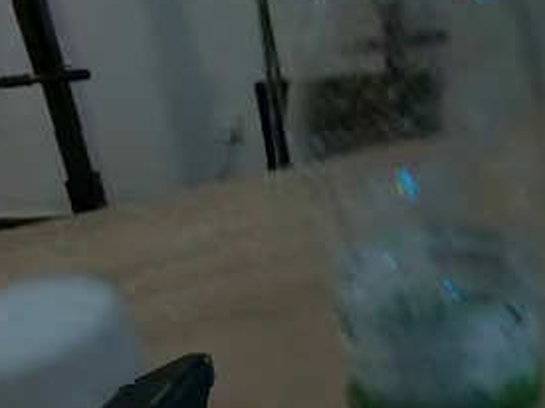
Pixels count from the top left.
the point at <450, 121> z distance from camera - 18 centimeters
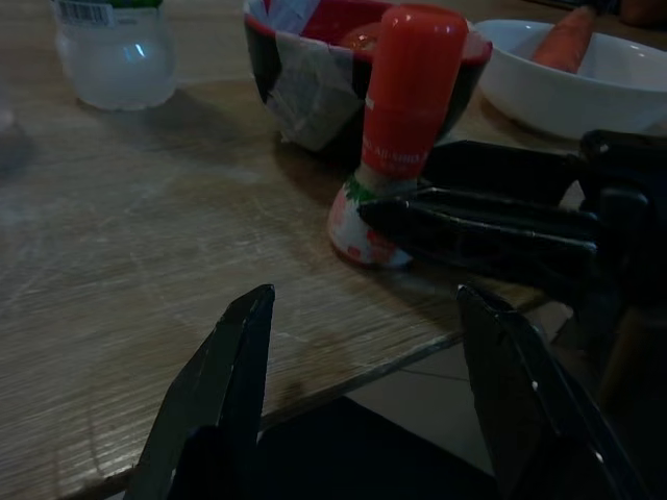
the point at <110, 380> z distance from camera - 13 centimeters
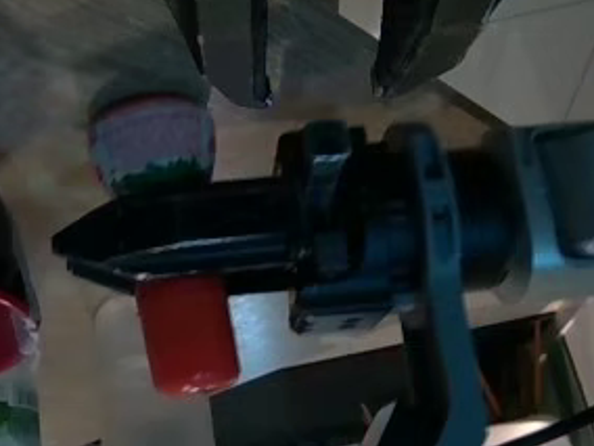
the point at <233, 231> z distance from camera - 25 centimeters
